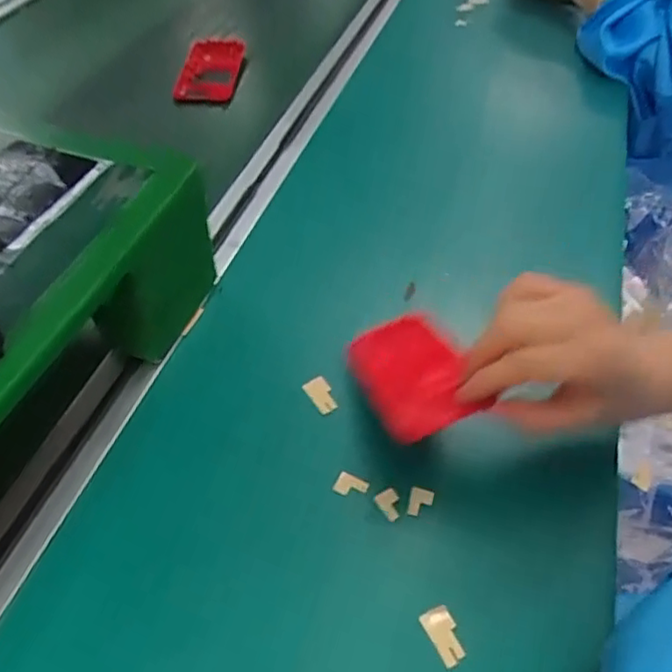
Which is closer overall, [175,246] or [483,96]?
[175,246]

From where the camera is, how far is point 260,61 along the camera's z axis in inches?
56.60

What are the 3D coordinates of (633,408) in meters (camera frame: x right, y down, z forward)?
(0.164, 0.040, 0.340)

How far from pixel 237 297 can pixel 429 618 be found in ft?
2.514

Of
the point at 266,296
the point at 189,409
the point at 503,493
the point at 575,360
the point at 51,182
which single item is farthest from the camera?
the point at 266,296

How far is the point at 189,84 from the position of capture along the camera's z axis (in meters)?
0.669

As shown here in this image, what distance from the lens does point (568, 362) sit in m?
0.314

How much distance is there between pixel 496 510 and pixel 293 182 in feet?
2.083

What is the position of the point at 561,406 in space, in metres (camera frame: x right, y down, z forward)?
(0.119, 0.037, 0.327)

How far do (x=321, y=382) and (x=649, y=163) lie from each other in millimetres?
700

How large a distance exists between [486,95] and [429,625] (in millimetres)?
713

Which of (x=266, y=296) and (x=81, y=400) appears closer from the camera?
(x=81, y=400)

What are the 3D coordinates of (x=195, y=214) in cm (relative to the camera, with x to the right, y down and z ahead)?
(-9.5, -8.2, 41.5)

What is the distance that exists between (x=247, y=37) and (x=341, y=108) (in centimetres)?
74.1

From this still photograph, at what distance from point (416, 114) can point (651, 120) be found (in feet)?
1.011

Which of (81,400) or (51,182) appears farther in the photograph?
(81,400)

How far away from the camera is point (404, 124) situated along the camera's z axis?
2.986ft

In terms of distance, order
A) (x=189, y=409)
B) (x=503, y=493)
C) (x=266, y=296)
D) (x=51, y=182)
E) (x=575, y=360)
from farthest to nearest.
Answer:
(x=266, y=296)
(x=189, y=409)
(x=503, y=493)
(x=51, y=182)
(x=575, y=360)

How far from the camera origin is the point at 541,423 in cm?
33.3

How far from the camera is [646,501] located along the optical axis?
54.8 cm

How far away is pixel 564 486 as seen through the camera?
16.96 inches

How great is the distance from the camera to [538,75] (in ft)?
2.493

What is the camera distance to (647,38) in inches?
27.33
